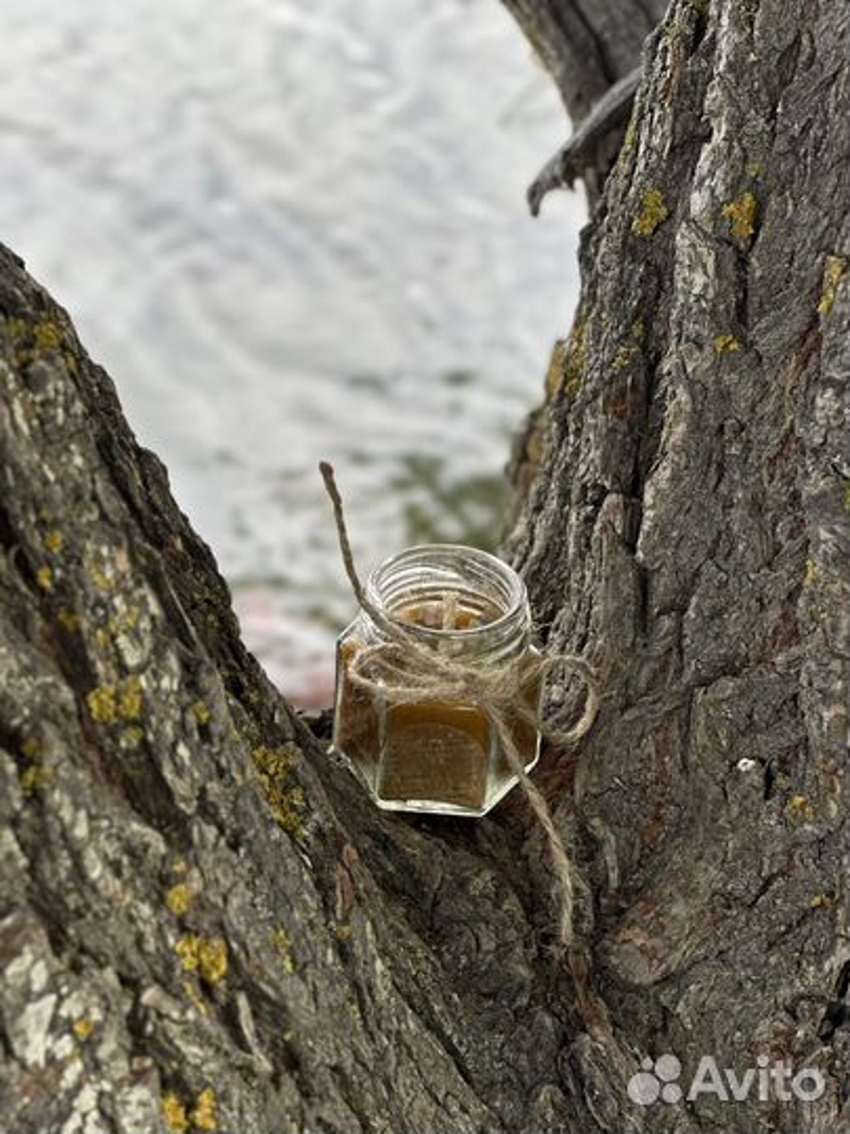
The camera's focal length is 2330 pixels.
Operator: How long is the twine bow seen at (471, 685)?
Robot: Based on the photo, the length of the twine bow seen at (471, 685) is estimated at 132mm.
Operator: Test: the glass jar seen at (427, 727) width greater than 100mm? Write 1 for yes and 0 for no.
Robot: 0
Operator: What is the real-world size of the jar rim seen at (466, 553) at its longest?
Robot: Based on the photo, the length of the jar rim seen at (466, 553) is estimated at 40mm.
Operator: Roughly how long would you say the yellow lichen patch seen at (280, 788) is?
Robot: The span of the yellow lichen patch seen at (280, 788) along its longest direction is 22mm.
